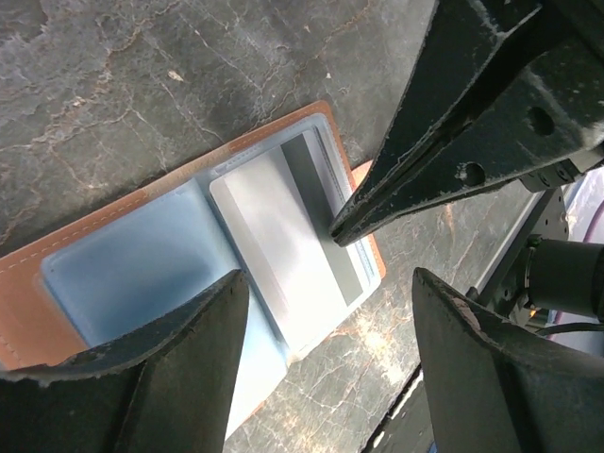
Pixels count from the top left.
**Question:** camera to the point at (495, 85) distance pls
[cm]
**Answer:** 10.2 cm.

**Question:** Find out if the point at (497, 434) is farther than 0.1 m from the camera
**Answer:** No.

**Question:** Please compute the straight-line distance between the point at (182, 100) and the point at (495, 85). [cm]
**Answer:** 11.4 cm.

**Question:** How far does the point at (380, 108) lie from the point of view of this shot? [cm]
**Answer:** 23.2 cm.

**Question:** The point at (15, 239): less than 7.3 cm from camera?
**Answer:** No.

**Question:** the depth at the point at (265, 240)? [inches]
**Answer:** 6.7 in.

